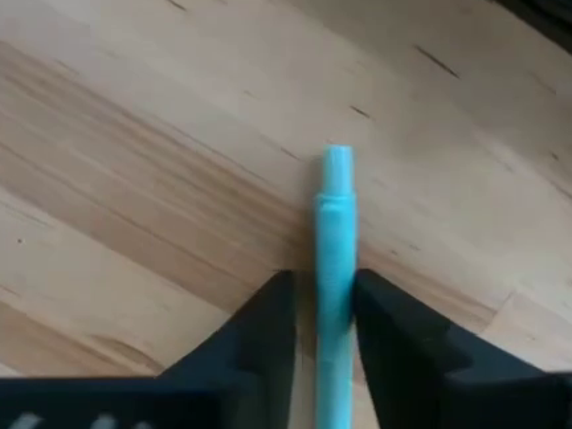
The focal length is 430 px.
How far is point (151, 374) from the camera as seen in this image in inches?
4.42

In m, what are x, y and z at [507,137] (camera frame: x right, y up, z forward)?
(0.053, 0.018, 0.101)

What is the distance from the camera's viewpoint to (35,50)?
0.095 metres

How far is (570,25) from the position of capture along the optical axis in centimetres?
9.6

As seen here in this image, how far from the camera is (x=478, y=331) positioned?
0.111m

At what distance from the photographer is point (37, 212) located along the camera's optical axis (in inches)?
4.04

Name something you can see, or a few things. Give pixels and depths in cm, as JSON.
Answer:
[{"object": "teal pen", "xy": [333, 266], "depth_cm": 9.9}]

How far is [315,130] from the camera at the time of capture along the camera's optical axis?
0.327ft

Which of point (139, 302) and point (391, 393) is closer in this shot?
point (391, 393)

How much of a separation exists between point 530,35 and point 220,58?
70 millimetres

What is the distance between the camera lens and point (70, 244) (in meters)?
0.104

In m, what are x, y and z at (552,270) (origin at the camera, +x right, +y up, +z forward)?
(0.068, -0.014, 0.108)

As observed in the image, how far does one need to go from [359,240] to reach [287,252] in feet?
0.058

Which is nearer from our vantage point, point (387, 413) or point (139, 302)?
point (387, 413)

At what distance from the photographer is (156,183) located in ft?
0.334

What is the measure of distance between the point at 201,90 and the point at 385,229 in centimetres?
5.5

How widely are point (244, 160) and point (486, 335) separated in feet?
0.254
